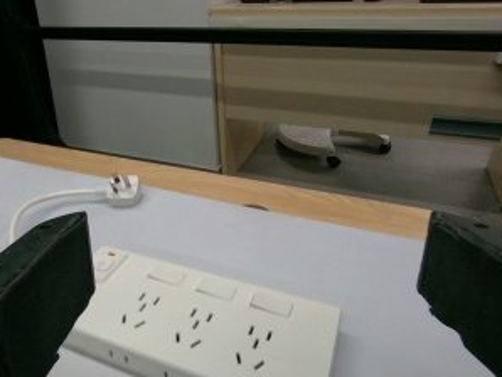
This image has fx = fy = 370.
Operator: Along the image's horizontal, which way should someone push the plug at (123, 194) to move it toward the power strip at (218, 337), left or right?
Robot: Right.
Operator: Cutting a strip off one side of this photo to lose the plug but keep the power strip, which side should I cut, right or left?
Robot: Left.
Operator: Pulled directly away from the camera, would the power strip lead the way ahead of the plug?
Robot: No.
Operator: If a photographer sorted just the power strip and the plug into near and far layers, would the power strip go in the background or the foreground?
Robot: The foreground.
